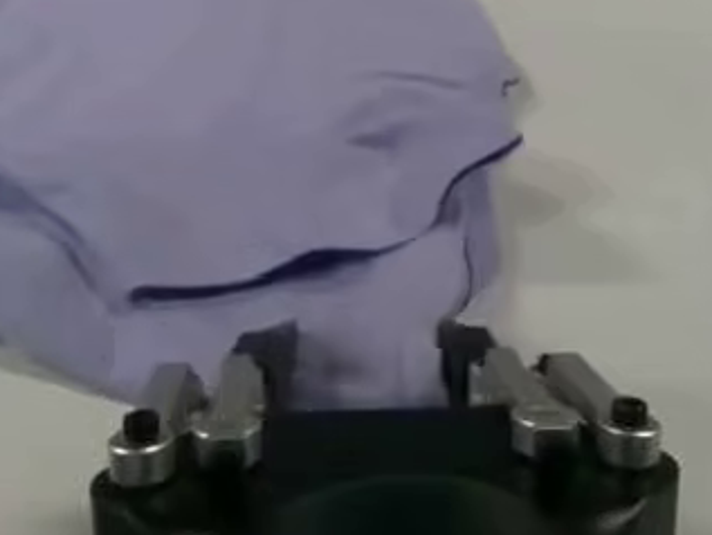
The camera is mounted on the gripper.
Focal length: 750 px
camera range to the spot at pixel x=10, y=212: 0.284 metres
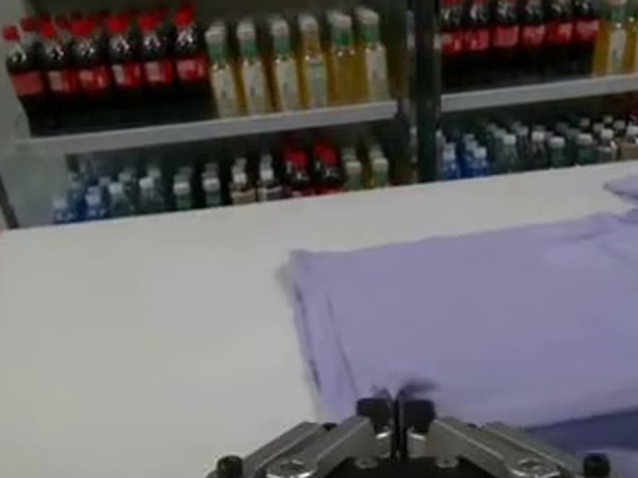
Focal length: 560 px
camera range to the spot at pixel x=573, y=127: 1.593 metres
